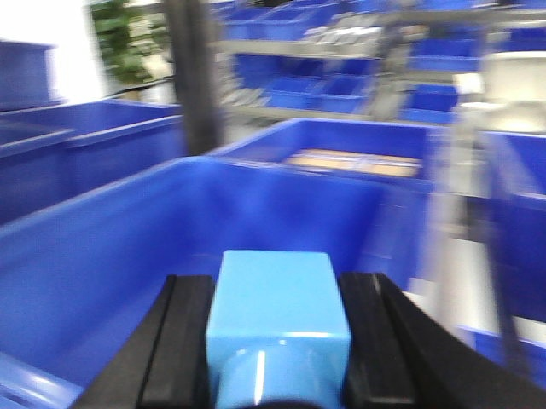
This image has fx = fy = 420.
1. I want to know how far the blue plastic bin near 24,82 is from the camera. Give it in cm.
113.1
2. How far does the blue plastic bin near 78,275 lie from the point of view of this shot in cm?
45.3
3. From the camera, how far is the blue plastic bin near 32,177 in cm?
65.8
